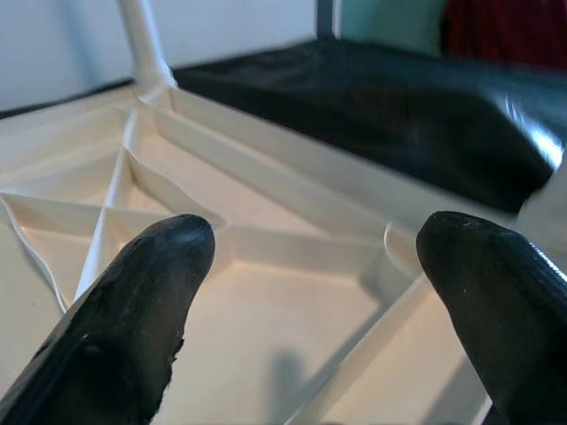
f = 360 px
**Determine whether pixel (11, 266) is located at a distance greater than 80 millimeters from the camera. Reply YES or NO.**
YES

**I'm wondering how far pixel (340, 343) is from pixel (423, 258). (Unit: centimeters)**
About 8.7 centimeters

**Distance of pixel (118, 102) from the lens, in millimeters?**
About 408 millimeters

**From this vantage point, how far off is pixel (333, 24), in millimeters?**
About 794 millimeters

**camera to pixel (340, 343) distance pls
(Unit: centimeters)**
About 17.2 centimeters

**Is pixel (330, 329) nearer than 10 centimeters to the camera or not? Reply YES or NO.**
NO

